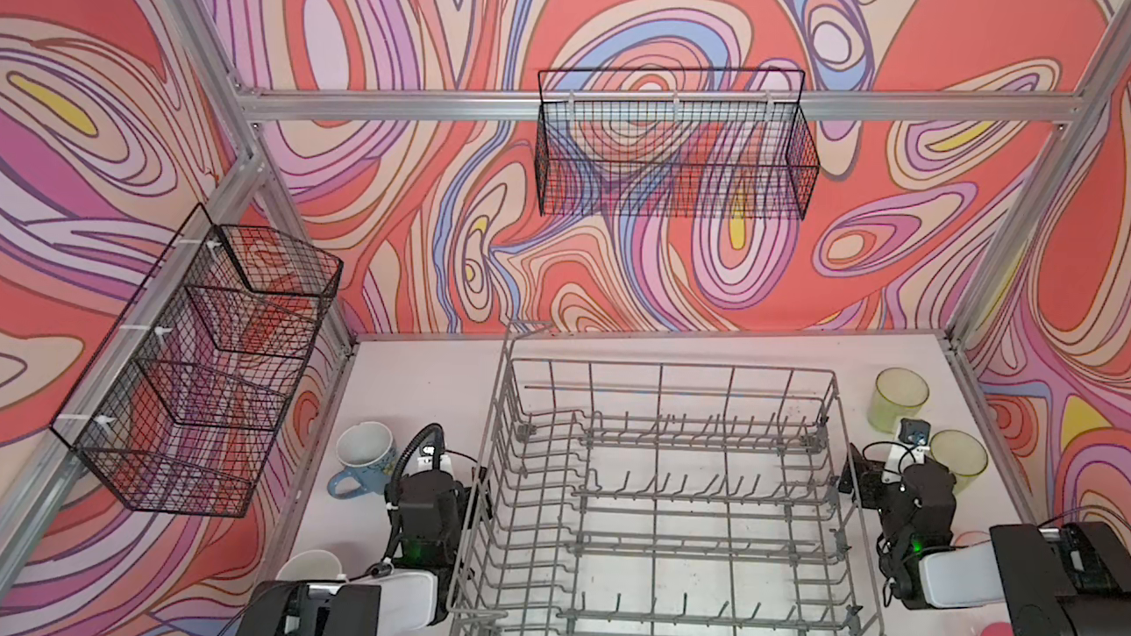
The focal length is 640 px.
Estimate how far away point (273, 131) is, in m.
0.96
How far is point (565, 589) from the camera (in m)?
0.87
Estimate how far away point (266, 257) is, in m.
0.98
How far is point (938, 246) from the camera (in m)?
1.15
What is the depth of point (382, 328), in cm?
126.4
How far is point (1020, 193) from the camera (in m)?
1.06
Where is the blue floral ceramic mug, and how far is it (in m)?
(365, 450), 0.969 m
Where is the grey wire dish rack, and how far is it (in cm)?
(626, 528), 95.5 cm
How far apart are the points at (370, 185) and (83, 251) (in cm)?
44.6
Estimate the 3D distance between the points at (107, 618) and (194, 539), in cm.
15.4
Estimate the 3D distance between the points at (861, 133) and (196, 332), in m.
0.98
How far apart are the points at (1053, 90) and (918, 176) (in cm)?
20.4
